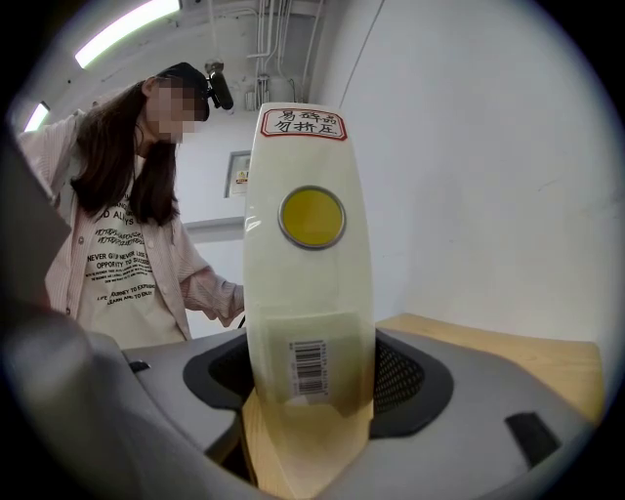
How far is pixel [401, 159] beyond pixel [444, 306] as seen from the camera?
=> Along the optical axis, pixel [401, 159] is offset behind pixel [444, 306] by 11.6cm.
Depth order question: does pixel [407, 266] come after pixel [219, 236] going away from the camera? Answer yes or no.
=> No
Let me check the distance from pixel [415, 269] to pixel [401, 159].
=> Pixel [415, 269] and pixel [401, 159] are 41.3cm apart.
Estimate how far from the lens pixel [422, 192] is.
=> Relative to the camera, pixel [422, 192] sits at a depth of 40.3cm.
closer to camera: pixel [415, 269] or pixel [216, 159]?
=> Pixel [415, 269] and pixel [216, 159] differ in depth, and the closer of them is pixel [415, 269].
